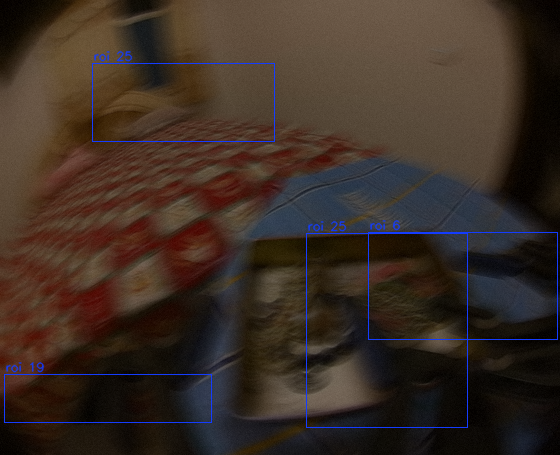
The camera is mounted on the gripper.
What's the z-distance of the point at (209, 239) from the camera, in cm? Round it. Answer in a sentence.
In this image, the depth of the point at (209, 239) is roughly 30 cm.
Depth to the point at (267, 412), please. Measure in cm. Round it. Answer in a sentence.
The point at (267, 412) has a depth from the camera of 12 cm.
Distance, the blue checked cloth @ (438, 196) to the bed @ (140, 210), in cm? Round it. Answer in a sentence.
The actual distance between the blue checked cloth @ (438, 196) and the bed @ (140, 210) is close to 56 cm.
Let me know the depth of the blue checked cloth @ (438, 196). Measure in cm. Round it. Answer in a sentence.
Along the camera's viewing axis, the blue checked cloth @ (438, 196) is 30 cm out.
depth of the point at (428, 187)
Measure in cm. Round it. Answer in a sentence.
The point at (428, 187) is at a depth of 32 cm.
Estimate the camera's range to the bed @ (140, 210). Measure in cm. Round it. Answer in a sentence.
The camera is separated from the bed @ (140, 210) by 35 cm.
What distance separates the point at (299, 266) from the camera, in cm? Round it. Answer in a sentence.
The point at (299, 266) appears at a camera distance of 22 cm.
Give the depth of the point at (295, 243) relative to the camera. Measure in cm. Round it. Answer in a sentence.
The estimated depth of the point at (295, 243) from the camera is 20 cm.
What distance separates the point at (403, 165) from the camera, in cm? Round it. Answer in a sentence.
Judging by eye, the point at (403, 165) is 37 cm from the camera.
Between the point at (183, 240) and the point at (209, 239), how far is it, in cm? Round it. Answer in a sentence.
The Euclidean distance from the point at (209, 239) to the point at (183, 240) measures 4 cm.
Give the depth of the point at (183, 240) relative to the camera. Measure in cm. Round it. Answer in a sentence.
The distance between the lens and the point at (183, 240) is 29 cm.
